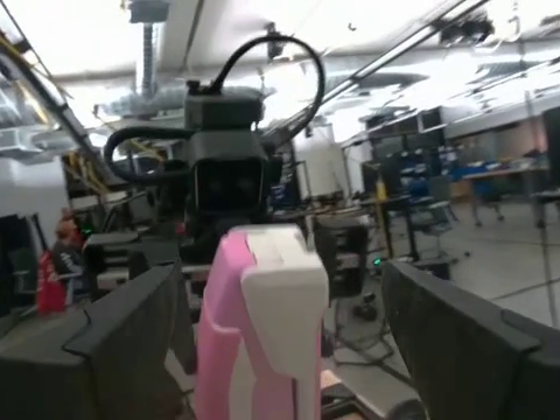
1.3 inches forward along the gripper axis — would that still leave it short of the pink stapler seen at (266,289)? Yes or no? no
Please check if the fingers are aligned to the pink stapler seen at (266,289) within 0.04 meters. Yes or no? yes
